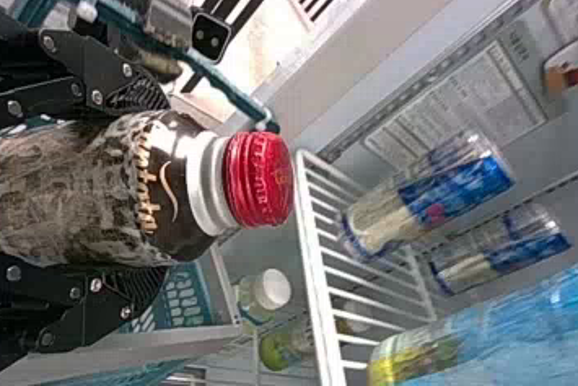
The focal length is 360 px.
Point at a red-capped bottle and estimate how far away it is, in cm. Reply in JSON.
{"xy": [124, 193], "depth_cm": 11.6}
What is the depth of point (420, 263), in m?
0.386
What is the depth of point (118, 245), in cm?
12.3
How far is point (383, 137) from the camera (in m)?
0.355
